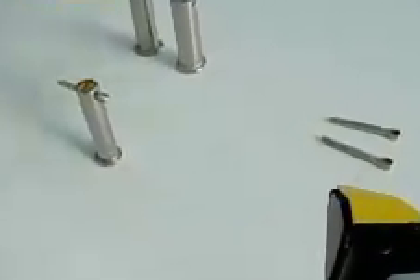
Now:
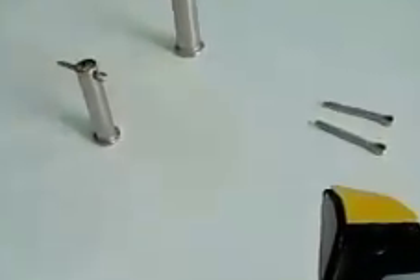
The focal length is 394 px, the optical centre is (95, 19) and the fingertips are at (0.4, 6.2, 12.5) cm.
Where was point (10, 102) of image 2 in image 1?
[10, 121]
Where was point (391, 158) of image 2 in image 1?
[397, 171]
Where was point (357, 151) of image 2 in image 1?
[363, 166]
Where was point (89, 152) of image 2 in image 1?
[91, 171]
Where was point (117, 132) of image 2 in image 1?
[119, 153]
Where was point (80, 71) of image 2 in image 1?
[81, 91]
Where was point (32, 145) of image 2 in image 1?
[33, 162]
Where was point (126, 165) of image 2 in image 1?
[128, 183]
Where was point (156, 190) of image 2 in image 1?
[160, 209]
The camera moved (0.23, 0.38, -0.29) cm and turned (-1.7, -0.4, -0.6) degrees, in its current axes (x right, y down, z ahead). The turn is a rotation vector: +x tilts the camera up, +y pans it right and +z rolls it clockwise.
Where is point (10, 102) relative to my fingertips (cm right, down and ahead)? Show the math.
Same point in image 1: (10, 121)
Lens distortion: small
With the camera's turn undone = (10, 121) rotated by (1.7, 0.4, 0.6) degrees = (12, 108)
Disparity in y = 108 - 102 = 6 px, too small to triangulate
Estimated depth ≈ 32.0 cm
Right of the camera ≈ -7.1 cm
Down from the camera ≈ 7.0 cm
From the fingertips = (right, down, depth) - fingertips = (-7.1, 7.0, 32.0) - (0.4, 6.2, 12.5) = (-7.5, 0.8, 19.5) cm
If I closed now, would that point be between the fingertips? no
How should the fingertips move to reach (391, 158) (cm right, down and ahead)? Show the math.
Same point in image 1: (397, 171)
Lens distortion: too large to triangulate
Estimated depth ≈ 17.7 cm
Right of the camera ≈ 17.9 cm
Down from the camera ≈ 8.4 cm
From the fingertips = (right, down, depth) - fingertips = (17.9, 8.4, 17.7) - (0.4, 6.2, 12.5) = (17.5, 2.2, 5.2) cm
If I closed now, would that point be between the fingertips? no
